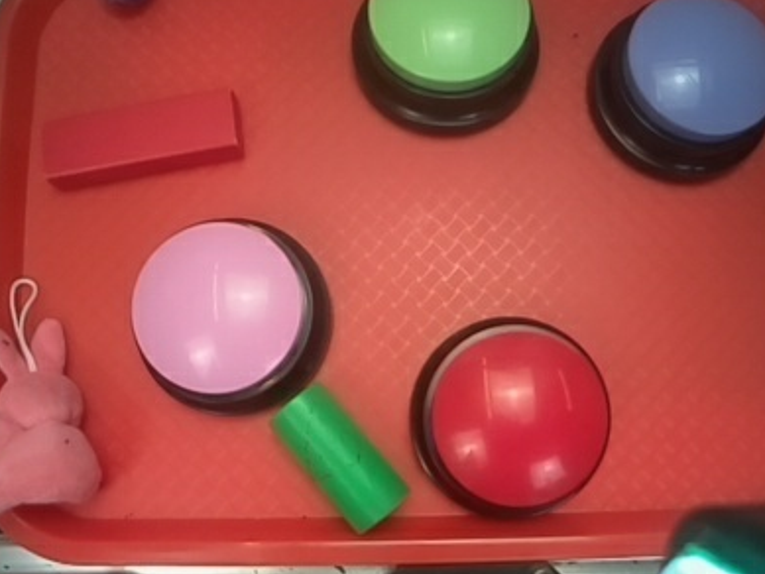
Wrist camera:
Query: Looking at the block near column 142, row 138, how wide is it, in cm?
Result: 3.1
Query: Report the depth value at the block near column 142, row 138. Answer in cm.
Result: 28.5
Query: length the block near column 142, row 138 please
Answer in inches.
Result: 3.7
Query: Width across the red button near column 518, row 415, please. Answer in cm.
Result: 8.1
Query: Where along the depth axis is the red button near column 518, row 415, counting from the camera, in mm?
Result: 254
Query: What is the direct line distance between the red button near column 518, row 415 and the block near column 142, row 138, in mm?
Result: 206
